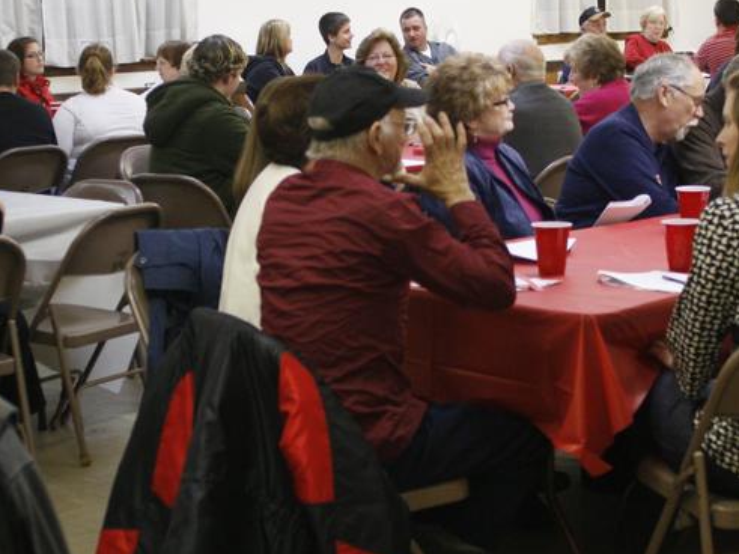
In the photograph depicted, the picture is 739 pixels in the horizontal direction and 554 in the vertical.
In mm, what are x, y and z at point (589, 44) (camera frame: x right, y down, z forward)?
(897, -950, 6780)

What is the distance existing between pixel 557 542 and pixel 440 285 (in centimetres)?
116

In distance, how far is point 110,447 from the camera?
16.8 feet

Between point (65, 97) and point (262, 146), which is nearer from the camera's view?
point (262, 146)

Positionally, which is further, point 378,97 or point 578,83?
point 578,83

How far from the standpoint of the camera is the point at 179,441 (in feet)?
10.1

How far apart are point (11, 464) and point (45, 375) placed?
4.02 meters

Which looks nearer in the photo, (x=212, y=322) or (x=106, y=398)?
(x=212, y=322)

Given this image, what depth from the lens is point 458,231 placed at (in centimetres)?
350

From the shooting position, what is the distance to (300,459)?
9.75ft

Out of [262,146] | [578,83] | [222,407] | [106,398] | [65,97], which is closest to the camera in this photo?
[222,407]

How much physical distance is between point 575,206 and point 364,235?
63.4 inches

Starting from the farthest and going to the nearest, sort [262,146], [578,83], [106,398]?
[578,83], [106,398], [262,146]

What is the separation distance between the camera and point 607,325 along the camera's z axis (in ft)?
10.8

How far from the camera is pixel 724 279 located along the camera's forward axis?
3155 millimetres

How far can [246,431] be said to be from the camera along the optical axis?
3.02 meters

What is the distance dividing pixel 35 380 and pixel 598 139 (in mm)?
1940

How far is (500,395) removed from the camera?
3481 millimetres

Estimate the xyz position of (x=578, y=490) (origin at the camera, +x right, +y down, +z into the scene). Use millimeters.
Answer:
(562, 572, 4475)

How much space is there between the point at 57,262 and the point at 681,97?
1940mm

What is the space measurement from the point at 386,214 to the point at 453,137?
1.09 feet

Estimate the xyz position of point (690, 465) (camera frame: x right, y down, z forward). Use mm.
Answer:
(611, 360, 3179)

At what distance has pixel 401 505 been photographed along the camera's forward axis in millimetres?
3078
